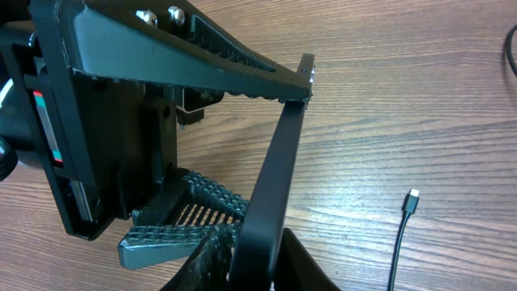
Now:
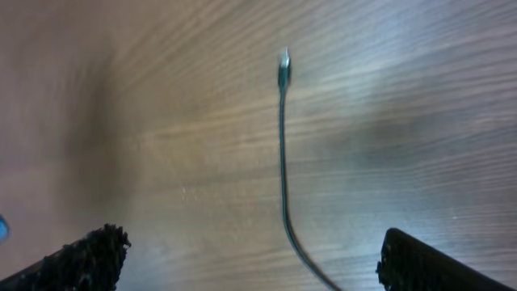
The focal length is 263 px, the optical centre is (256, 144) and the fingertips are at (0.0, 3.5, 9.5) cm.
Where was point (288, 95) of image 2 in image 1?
[409, 220]
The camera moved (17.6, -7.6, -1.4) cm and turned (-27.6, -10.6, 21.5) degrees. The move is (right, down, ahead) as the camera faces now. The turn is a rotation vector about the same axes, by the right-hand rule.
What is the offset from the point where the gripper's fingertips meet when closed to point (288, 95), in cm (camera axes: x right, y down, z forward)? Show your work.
Match in image 1: (409, 220)
Lens distortion: small
Corrected for the turn = (409, 220) rotated by (27.6, 10.6, -21.5) degrees = (485, 11)
Parallax in x = 485 - 288 = 197 px
Pixels from centre = 485 - 256 = 229 px
Depth = (focal length * move right - pixels from centre * move ahead) / parallax = (263 * 17.6 - 229 * (-1.4)) / 197 = (4628.8 - (-320.6)) / 197 = 4949.4 / 197 = 25.1 cm
Right of the camera = (x - centre x) * depth / focal length = (288 - 256) * 25.1 / 263 = 3.1 cm
Down from the camera = (y - centre y) * depth / focal length = (95 - 144) * 25.1 / 263 = -4.7 cm
From the fingertips = (right, down, depth) - fingertips = (3.1, -4.7, 25.1) - (0.0, 3.5, 9.5) = (3.1, -8.2, 15.6) cm
Between the fingers? no
